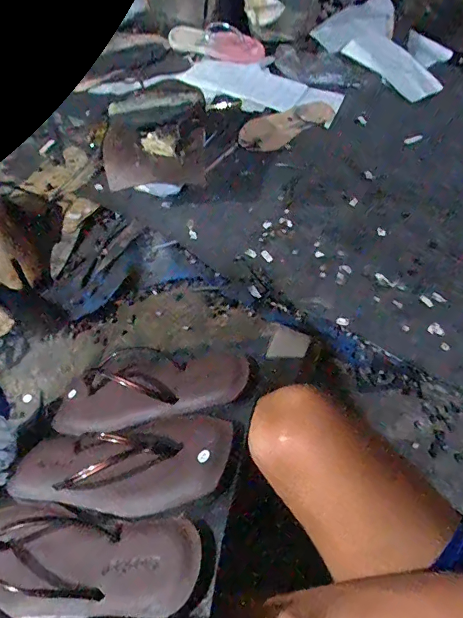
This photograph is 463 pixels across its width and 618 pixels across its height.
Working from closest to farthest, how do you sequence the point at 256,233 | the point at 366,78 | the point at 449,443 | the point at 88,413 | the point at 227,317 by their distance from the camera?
the point at 88,413
the point at 449,443
the point at 227,317
the point at 256,233
the point at 366,78

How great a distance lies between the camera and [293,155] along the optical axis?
890mm

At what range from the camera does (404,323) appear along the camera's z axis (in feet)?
2.231

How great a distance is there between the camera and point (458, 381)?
62.7 cm

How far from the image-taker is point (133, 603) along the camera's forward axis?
11.91 inches

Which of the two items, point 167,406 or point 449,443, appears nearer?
point 167,406

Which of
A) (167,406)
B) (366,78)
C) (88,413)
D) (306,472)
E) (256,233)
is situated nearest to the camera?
(306,472)

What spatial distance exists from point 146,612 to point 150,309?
0.450 meters

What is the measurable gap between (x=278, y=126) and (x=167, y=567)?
86.5 cm

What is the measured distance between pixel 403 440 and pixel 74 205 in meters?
0.680

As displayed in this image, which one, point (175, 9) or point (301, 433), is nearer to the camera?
point (301, 433)

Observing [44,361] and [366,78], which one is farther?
[366,78]

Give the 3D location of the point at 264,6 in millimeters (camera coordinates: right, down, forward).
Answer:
(81, -745, 1026)

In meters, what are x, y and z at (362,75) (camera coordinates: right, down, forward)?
(0.318, -0.568, 1.013)

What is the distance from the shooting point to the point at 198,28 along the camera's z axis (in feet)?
3.524

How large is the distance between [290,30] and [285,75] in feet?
0.560

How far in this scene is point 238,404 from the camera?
40.2 centimetres

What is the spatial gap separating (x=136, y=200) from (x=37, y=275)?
8.92 inches

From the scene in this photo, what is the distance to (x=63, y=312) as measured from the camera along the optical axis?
2.189ft

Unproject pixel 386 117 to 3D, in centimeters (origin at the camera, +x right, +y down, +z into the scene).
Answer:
(38.0, -46.9, 101.8)

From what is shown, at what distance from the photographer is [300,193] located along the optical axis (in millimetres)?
796

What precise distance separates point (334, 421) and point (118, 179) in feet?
2.007

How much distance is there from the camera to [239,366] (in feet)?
1.429
